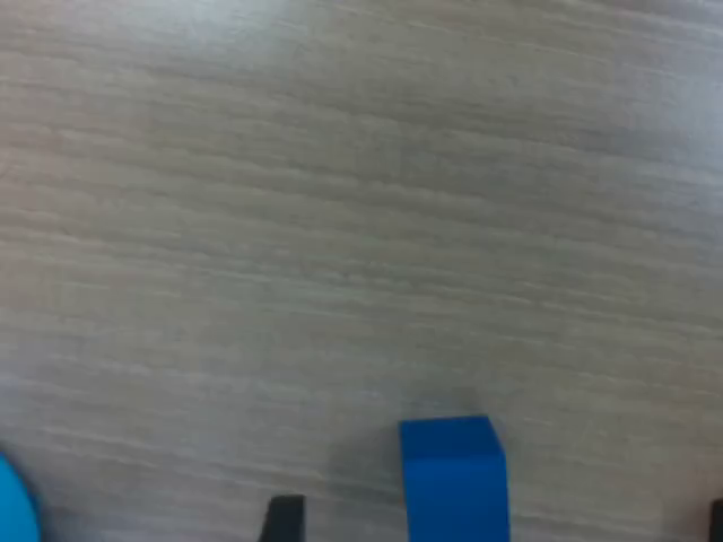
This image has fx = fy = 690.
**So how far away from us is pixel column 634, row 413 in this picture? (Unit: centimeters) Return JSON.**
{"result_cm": 19.8}

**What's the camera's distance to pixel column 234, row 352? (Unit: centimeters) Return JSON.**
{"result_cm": 19.3}

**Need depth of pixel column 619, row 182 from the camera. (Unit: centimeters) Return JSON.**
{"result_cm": 18.7}

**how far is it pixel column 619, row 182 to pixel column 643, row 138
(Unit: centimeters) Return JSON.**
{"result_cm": 1.3}

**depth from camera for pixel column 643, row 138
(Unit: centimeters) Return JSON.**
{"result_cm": 18.5}

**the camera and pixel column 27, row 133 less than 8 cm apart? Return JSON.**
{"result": false}

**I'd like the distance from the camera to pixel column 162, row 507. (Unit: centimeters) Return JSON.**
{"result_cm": 20.0}

